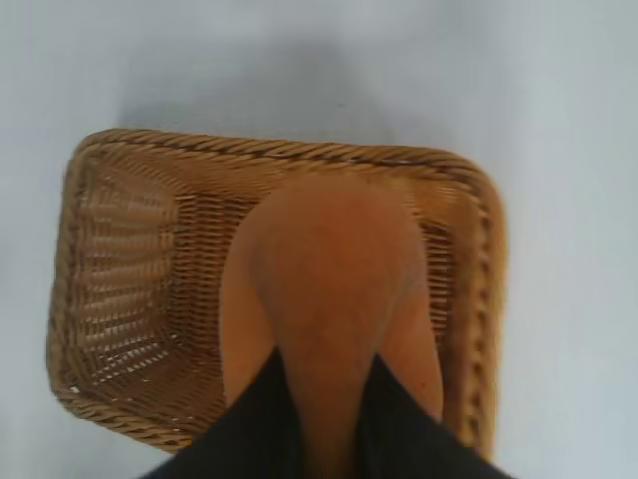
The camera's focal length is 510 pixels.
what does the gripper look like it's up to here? reaching into or over a basket
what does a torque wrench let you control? how tightly a bolt is turned
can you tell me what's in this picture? a brown woven basket sits on a pale surface, with a blurry orange-brown shape and dark parts in front of it.
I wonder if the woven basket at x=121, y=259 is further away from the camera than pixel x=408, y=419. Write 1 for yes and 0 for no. 1
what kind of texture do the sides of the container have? they have a woven, wicker-like texture.
